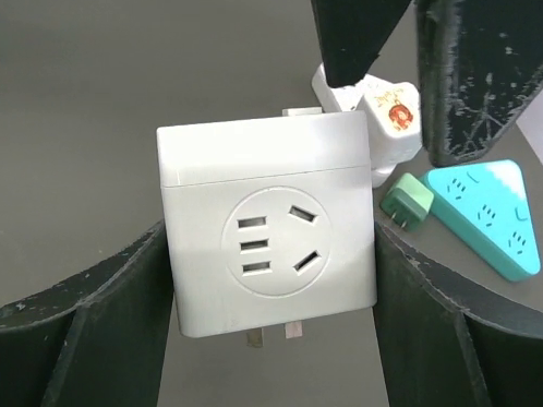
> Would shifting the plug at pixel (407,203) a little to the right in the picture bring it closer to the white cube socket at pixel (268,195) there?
no
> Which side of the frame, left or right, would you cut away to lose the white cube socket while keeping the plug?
left
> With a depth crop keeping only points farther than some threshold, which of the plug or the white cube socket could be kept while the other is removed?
the plug
